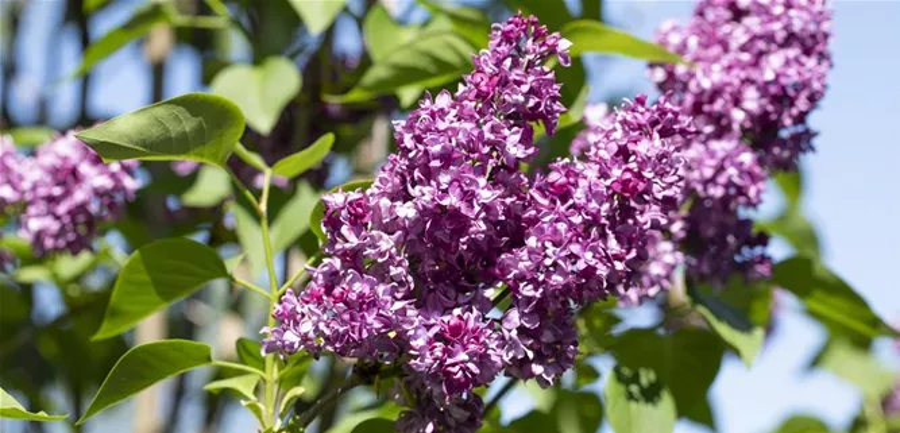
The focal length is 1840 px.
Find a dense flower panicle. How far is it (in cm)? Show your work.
Position in the image: (591, 231)
Edges: (510, 371), (664, 99)
Apparent size = sqrt((664 - 510)**2 + (371 - 99)**2) = 313 px
True size ~ 12.4 cm
Depth = focal length * true size / apparent size = 1840 * 12.4 / 313 = 72.9 cm
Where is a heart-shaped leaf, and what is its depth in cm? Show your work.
Position in the image: (172, 131)
Edges: (78, 138), (243, 123)
Apparent size = sqrt((243 - 78)**2 + (138 - 123)**2) = 166 px
True size ~ 7.3 cm
Depth = focal length * true size / apparent size = 1840 * 7.3 / 166 = 80.9 cm
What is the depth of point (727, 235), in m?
0.980
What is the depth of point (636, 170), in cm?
73.8
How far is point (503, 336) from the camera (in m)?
0.719
